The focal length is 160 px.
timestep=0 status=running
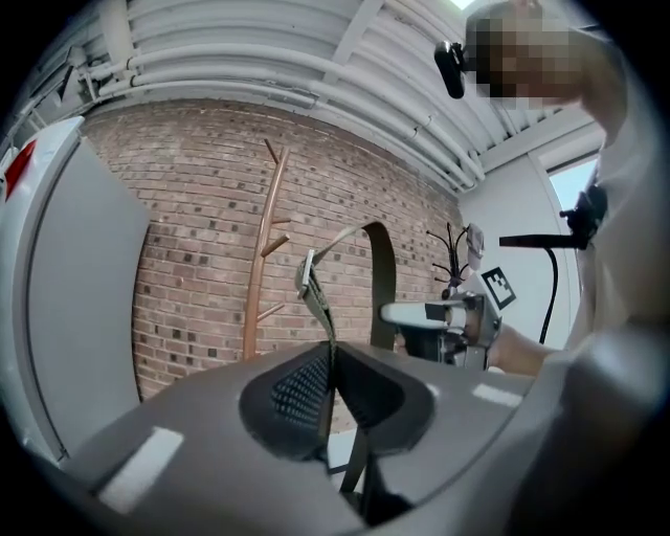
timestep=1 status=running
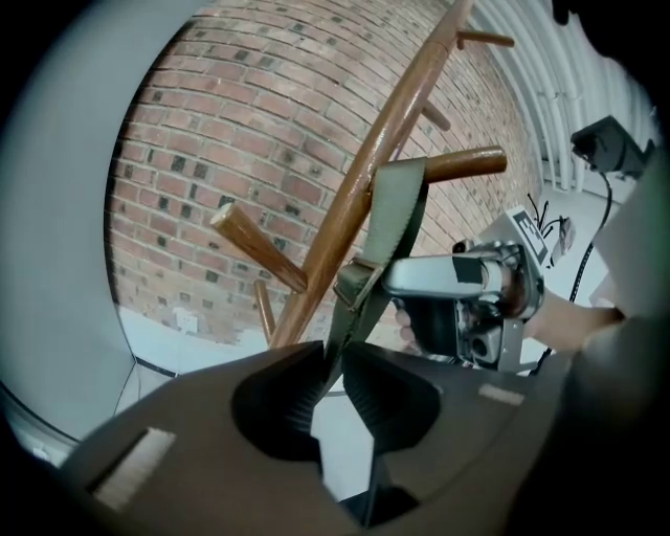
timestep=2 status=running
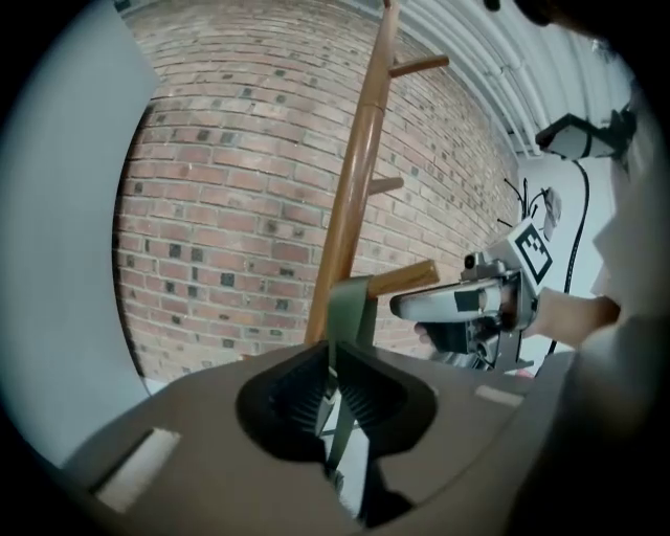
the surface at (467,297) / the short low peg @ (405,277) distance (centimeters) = 6.4
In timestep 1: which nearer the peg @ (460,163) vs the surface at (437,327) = peg @ (460,163)
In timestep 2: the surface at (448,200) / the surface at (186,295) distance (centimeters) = 111.6
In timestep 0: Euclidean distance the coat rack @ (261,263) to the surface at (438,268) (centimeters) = 139.5
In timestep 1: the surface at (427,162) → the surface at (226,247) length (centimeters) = 49.7
